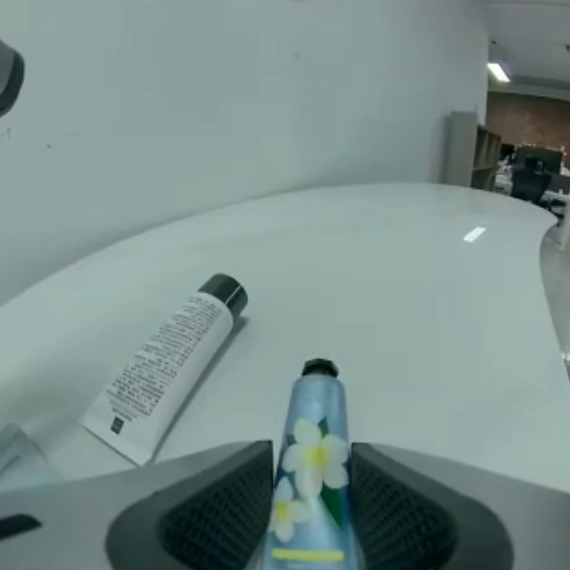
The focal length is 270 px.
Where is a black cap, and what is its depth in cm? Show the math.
Location: (228, 290)
Endpoints: (210, 280), (245, 306)
Size in the image = √((245 - 210)² + (306 - 280)²) = 44 px
True size ≈ 3.0 cm
Depth = focal length × true size / size in the image = 270 × 3.0 / 44 = 18.4 cm
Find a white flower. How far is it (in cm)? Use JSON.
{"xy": [315, 458], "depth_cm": 10.0}
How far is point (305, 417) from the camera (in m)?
0.112
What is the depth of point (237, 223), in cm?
41.8
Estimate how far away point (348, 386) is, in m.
0.148
